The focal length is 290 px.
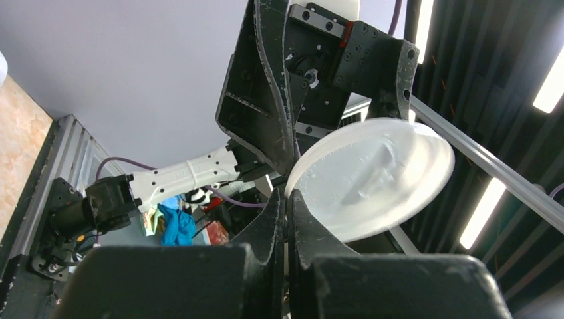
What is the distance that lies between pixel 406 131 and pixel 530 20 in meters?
2.32

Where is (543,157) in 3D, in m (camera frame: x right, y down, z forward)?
(1.776, -0.017, 1.967)

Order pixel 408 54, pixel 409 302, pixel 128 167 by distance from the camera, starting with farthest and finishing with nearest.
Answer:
pixel 128 167 > pixel 408 54 > pixel 409 302

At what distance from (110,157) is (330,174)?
822 mm

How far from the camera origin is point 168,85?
0.74 m

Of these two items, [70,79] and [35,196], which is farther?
[70,79]

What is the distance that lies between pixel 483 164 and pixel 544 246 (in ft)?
7.11

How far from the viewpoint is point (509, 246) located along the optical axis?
8.289 feet

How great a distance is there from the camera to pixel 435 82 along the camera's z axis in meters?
2.62

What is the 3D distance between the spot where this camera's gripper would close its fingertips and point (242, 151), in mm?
440

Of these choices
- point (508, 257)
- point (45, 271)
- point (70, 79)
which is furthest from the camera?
point (508, 257)

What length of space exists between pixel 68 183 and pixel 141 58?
1.056 ft

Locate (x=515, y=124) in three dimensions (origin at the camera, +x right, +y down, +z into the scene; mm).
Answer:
(1654, -253, 2050)

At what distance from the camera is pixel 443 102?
8.441 feet

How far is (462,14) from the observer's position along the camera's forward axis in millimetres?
2134

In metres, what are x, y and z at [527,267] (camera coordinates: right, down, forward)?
(2.032, 0.913, 2.401)

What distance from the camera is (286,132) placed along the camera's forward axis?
152 millimetres

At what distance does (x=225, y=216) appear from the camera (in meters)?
3.78

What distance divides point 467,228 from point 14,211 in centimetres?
329.7

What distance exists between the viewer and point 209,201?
1.13 meters

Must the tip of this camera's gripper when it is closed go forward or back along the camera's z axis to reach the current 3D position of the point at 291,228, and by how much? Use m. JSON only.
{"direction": "back", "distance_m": 0.054}

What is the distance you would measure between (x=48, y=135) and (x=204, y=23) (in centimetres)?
41.6

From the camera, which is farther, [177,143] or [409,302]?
[177,143]

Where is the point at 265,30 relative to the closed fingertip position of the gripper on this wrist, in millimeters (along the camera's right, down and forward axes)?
(-13, -97, 23)

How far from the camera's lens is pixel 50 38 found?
1.939 ft

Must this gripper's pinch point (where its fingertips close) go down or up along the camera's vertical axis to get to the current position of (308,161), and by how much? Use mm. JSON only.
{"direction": "up", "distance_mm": 19}
